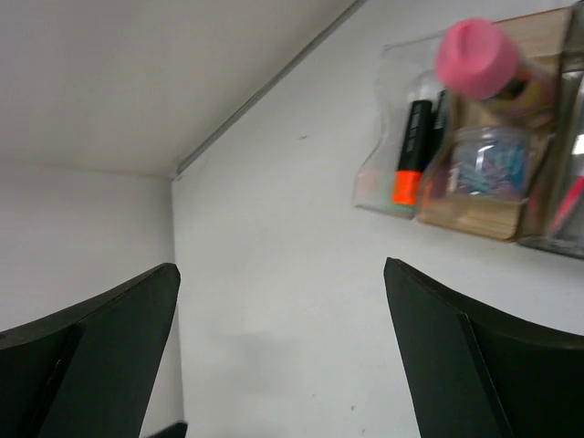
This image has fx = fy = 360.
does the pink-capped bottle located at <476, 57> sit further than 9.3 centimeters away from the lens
yep
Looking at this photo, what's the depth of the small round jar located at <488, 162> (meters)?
0.276 meters
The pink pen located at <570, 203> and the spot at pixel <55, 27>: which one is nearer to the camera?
the pink pen located at <570, 203>
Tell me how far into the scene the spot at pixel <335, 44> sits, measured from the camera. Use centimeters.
49.0 centimeters
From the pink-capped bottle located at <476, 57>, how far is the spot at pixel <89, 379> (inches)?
9.5 inches
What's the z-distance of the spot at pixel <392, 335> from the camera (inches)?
15.6 inches
